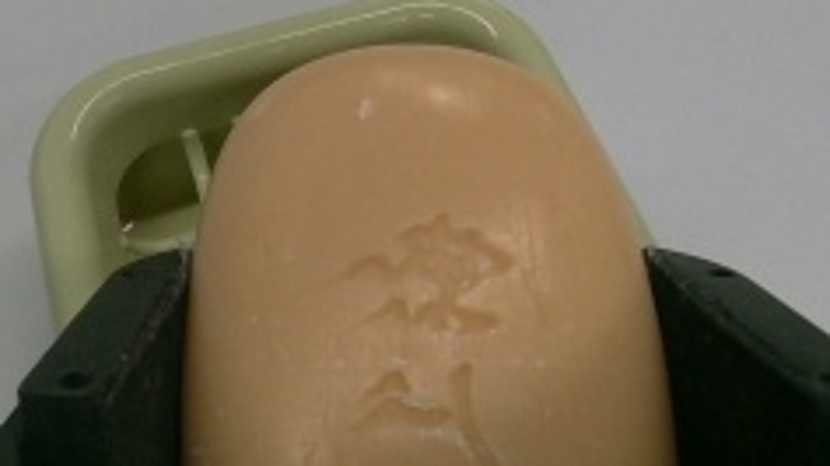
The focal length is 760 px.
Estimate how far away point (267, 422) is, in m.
0.076
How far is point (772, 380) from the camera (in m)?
0.070
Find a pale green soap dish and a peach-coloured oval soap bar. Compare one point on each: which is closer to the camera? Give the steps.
Pale green soap dish: pixel (138, 127), depth ~ 12.2 cm
Peach-coloured oval soap bar: pixel (432, 464), depth ~ 7.2 cm
Compare the depths: 7.2 < 12.2
Answer: peach-coloured oval soap bar
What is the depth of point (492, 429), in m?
0.073
